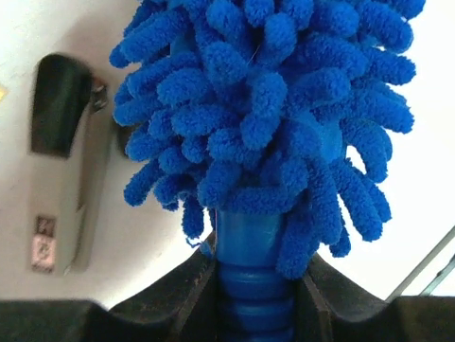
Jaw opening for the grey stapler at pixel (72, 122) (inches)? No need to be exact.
Close to 2 in.
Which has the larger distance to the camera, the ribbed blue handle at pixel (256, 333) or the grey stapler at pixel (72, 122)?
The grey stapler is further away.
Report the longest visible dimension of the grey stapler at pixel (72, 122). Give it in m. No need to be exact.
0.14 m, roughly.
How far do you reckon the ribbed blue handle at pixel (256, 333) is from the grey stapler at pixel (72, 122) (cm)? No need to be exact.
Looks like 19 cm.
